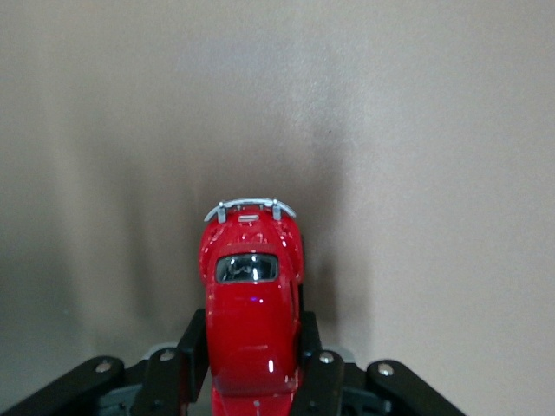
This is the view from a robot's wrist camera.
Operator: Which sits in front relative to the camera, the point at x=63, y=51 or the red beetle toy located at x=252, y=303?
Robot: The red beetle toy located at x=252, y=303
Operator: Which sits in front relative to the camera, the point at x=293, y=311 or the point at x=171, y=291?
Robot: The point at x=293, y=311
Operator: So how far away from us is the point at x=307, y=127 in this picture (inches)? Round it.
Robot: About 6 inches
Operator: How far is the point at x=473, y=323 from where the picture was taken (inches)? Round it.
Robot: About 7 inches
